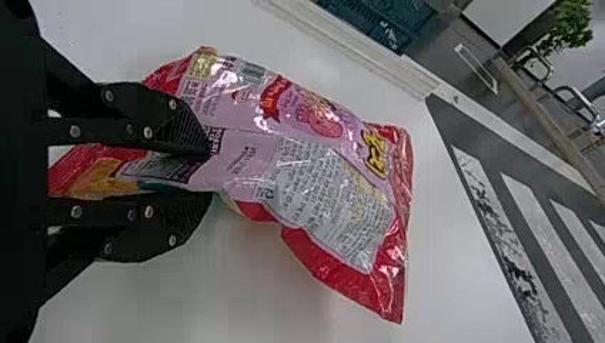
**Question:** The teal crate at (374, 20) or the green plant at (571, 27), farther from camera?
A) the teal crate
B) the green plant
**Answer:** B) the green plant

**Question:** Quick one: depth of the spot at pixel (508, 59)?
A) 7.85 m
B) 3.77 m
**Answer:** A) 7.85 m

**Question:** For this image, determine the depth of the spot at pixel (463, 140).
A) 6.22 m
B) 2.93 m
C) 28.13 m
D) 13.23 m
**Answer:** B) 2.93 m

